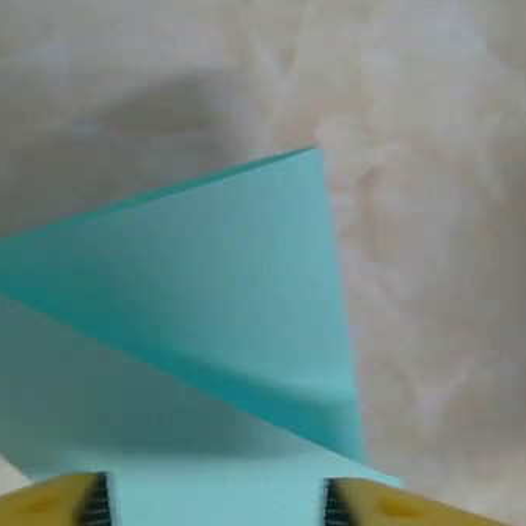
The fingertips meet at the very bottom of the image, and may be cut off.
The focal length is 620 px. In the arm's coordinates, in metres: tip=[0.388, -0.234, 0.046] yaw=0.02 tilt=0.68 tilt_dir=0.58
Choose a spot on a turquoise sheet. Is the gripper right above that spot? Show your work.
Turquoise sheet: pixel (192, 306)
Where the gripper would land: (157, 463)
Gap right in the picture ≈ 0.007 m
Gap up in the picture ≈ 0.027 m
Picture right, in the arm's axes = (cos(yaw), sin(yaw)) = (cos(0.02), sin(0.02)) = (1.000, 0.020)
Picture up, in the arm's axes = (-sin(yaw), cos(yaw)) = (-0.020, 1.000)
Move = gap right · picture right + gap up · picture up = 0.007 · (1.000, 0.020) + 0.027 · (-0.020, 1.000) = (0.006, 0.027) m
Target = tip + move = (0.388, -0.234) + (0.006, 0.027) = (0.394, -0.207) m
Length of the move = √(0.006² + 0.027²) = 0.028 m
Lined up (within 0.02 m)? 0.028 ≥ 0.02, so no
